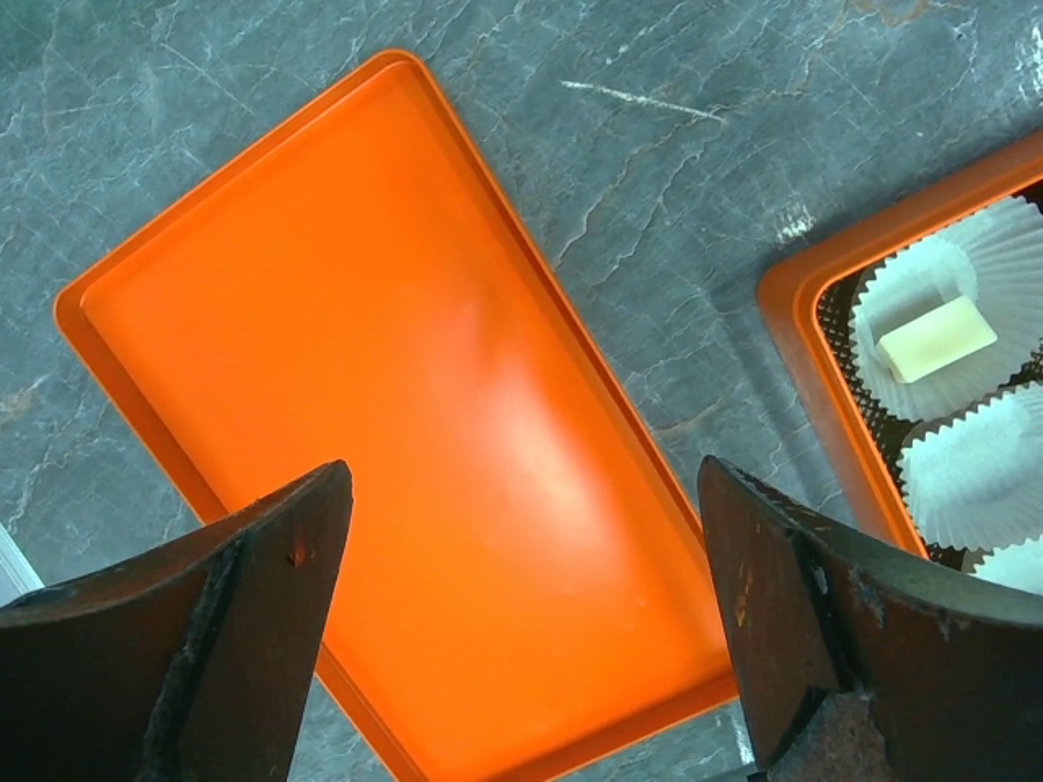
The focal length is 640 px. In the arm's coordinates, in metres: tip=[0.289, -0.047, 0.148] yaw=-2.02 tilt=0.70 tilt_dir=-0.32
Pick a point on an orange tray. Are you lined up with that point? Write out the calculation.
Orange tray: at (349, 300)
Spot straight below the gripper: (560, 376)
Offset right in the image ≈ -0.093 m
Offset up in the image ≈ 0.034 m
Image right, in the arm's axes = (cos(yaw), sin(yaw)) = (cos(-2.02), sin(-2.02)) = (-0.434, -0.901)
Image up, in the arm's axes = (-sin(yaw), cos(yaw)) = (0.901, -0.434)
Move = offset right · image right + offset up · image up = -0.093 · (-0.434, -0.901) + 0.034 · (0.901, -0.434) = (0.071, 0.069) m
Goal = tip + move = (0.289, -0.047) + (0.071, 0.069) = (0.360, 0.022) m
Length of the move = √(0.071² + 0.069²) = 0.099 m
Lined up (within 0.02 m)? 0.099 ≥ 0.02, so no
